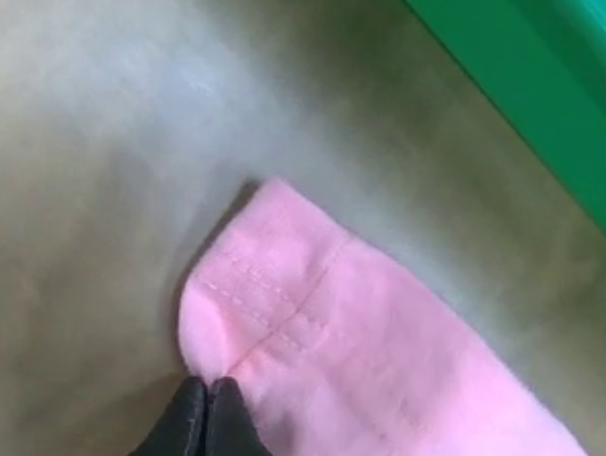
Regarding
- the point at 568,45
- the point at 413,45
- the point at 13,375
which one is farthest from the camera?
the point at 413,45

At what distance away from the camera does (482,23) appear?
0.465 ft

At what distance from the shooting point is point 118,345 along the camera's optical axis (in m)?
0.145

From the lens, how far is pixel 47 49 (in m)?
0.139

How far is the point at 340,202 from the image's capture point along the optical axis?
157 millimetres

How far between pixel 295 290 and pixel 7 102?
0.203 ft

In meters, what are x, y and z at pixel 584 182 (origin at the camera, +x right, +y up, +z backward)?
(0.055, 0.009, -0.161)

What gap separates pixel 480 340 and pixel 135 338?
0.225 feet

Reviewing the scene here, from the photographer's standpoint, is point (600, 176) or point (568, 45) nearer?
point (568, 45)

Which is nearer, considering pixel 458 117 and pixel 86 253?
pixel 86 253

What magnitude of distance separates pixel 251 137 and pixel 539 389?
0.270 ft

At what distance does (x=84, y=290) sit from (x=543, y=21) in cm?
8.7

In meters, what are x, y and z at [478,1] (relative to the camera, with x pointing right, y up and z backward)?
(0.029, 0.037, -0.137)

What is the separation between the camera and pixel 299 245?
15.1 centimetres

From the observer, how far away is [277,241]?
150 mm

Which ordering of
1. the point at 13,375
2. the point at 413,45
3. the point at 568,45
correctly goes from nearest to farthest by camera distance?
1. the point at 568,45
2. the point at 13,375
3. the point at 413,45

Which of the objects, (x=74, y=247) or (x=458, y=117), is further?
(x=458, y=117)

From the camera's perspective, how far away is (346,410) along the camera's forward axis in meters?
0.154

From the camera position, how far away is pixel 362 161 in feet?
0.518

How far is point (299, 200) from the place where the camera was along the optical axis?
0.496 ft

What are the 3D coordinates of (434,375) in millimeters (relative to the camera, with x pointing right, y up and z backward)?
(26, -29, -158)

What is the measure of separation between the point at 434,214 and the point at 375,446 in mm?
47
